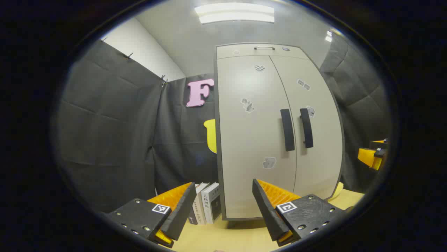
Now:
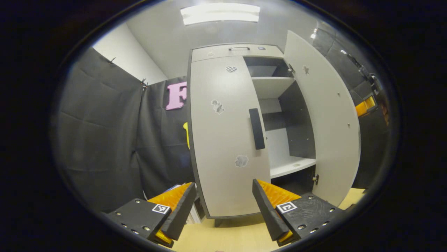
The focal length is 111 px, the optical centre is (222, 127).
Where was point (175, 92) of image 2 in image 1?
[196, 90]
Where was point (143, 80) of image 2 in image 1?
[162, 77]
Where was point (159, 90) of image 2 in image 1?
[179, 87]
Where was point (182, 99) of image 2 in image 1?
[203, 97]
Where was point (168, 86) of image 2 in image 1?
[189, 84]
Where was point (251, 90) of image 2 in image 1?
[281, 91]
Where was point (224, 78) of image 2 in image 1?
[253, 77]
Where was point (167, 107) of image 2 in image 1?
[187, 105]
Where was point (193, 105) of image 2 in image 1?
[221, 102]
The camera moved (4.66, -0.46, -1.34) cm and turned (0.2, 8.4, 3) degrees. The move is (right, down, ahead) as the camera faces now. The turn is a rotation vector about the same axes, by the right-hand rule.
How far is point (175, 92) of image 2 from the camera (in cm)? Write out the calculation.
Match in image 1: (196, 90)
Lens distortion: too large to triangulate
Depth ~ 110.3 cm
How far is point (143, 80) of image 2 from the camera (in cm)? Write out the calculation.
Match in image 1: (162, 77)
Lens distortion: too large to triangulate
Depth ~ 109.3 cm
